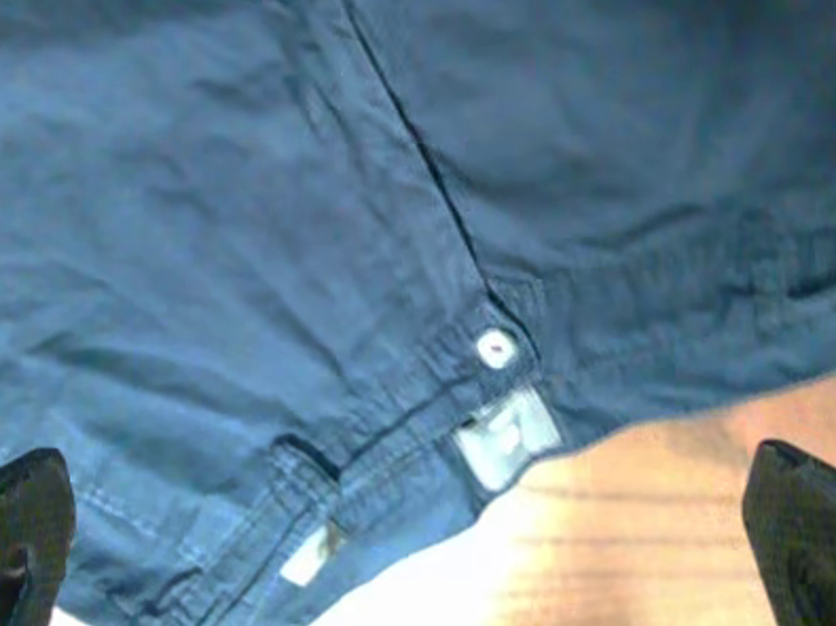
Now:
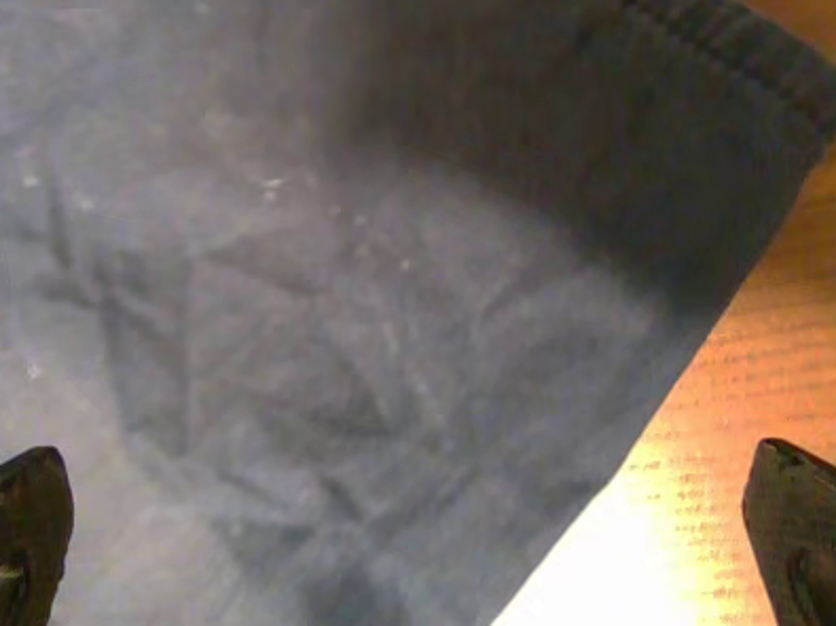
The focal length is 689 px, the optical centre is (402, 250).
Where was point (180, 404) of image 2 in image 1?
[192, 23]
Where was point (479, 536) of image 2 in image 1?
[385, 123]
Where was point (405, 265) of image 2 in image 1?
out of view
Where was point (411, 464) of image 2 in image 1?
[349, 75]
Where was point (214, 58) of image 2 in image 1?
out of view
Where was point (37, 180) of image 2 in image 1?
out of view
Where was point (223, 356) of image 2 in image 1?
out of view
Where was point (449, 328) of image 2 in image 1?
out of view
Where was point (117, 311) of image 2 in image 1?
out of view
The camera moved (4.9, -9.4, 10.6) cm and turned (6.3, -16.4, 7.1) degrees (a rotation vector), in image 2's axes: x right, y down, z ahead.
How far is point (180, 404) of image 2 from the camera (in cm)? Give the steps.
In image 1: (192, 23)
Lens distortion: small
Corrected for the turn = (192, 23) rotated by (-6.3, 16.4, -7.1) degrees = (378, 127)
Parallax in y = 127 - 404 = -277 px
Pixels from centre = 127 - 250 = -123 px
Depth = (focal length × move down - pixels from centre × move ahead) / parallax = (689 × (-9.4) - (-123) × 10.6) / (-277) = (-6476.6 - (-1303.8)) / (-277) = -5172.8 / (-277) = 18.7 cm
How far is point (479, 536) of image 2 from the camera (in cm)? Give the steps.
In image 1: (385, 123)
Lens distortion: small
Corrected for the turn = (385, 123) rotated by (-6.3, 16.4, -7.1) degrees = (573, 188)
Parallax in y = 188 - 536 = -348 px
Pixels from centre = 188 - 250 = -62 px
Depth = (focal length × move down - pixels from centre × move ahead) / parallax = (689 × (-9.4) - (-62) × 10.6) / (-348) = (-6476.6 - (-657.2)) / (-348) = -5819.4 / (-348) = 16.7 cm
